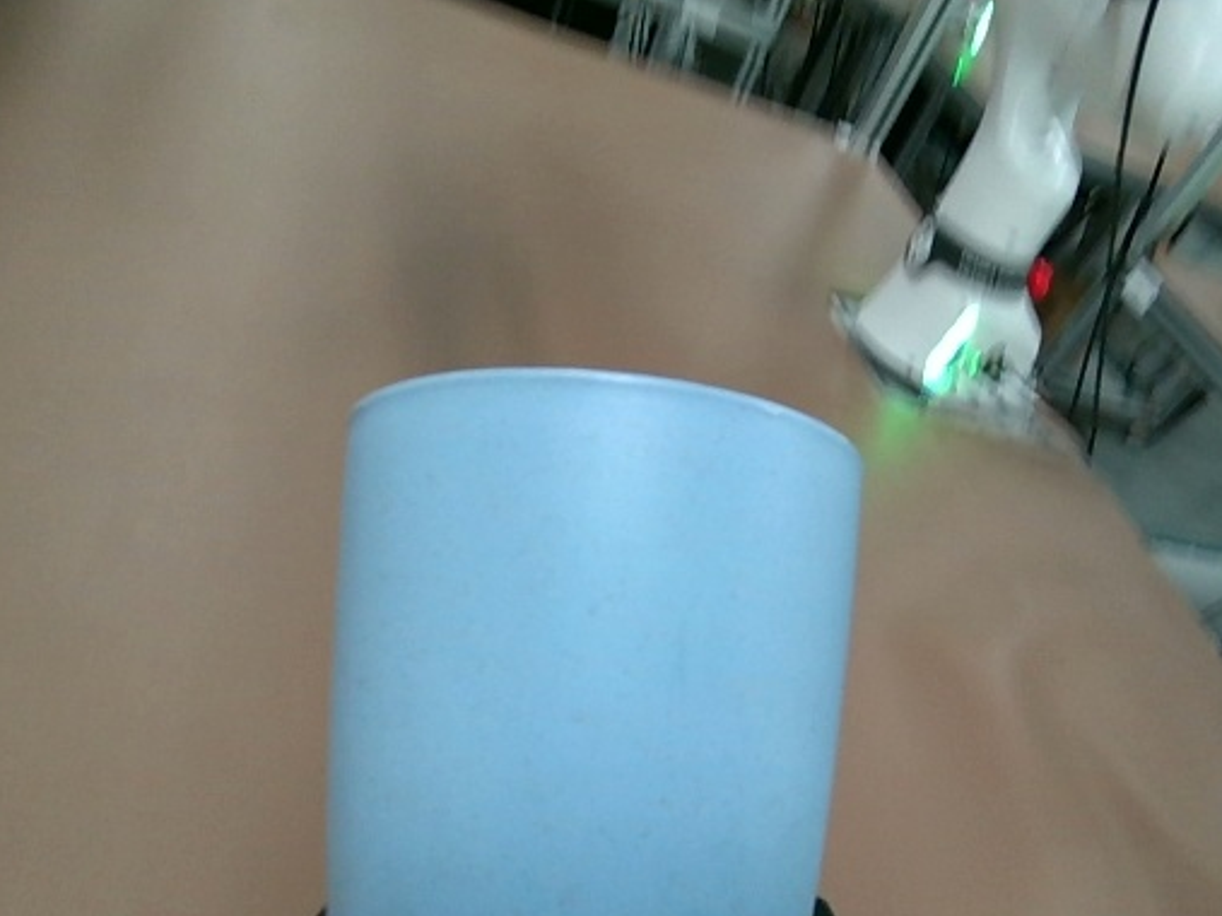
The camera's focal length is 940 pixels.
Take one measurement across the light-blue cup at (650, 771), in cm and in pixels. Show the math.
Real size ≈ 7.5 cm
Edge pixels: (330, 750), (830, 783)
Apparent size = √((830 - 330)² + (783 - 750)²) = 501 px
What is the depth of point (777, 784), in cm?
13.3
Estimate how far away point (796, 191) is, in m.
1.28
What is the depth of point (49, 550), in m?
0.49
